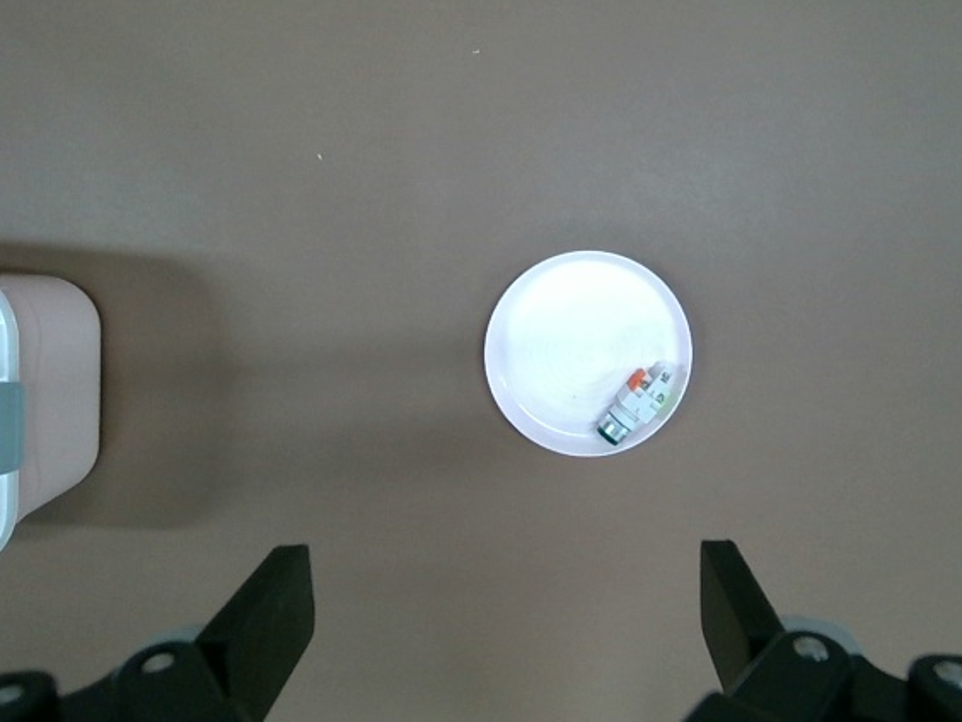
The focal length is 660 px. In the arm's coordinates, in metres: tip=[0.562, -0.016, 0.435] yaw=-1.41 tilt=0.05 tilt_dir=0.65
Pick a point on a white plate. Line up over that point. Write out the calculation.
White plate: at (585, 320)
Going straight down, the gripper lands at: (543, 344)
Offset right in the picture ≈ 0.039 m
Offset up in the picture ≈ 0.021 m
Picture right, in the arm's axes = (cos(yaw), sin(yaw)) = (cos(-1.41), sin(-1.41)) = (0.160, -0.987)
Picture up, in the arm's axes = (-sin(yaw), cos(yaw)) = (0.987, 0.160)
Move = offset right · picture right + offset up · picture up = 0.039 · (0.160, -0.987) + 0.021 · (0.987, 0.160) = (0.027, -0.035) m
Target = tip + move = (0.562, -0.016) + (0.027, -0.035) = (0.589, -0.051) m
Distance to move = √(0.027² + (-0.035)²) = 0.044 m
Lined up already (within 0.02 m)? 0.044 ≥ 0.02, so no
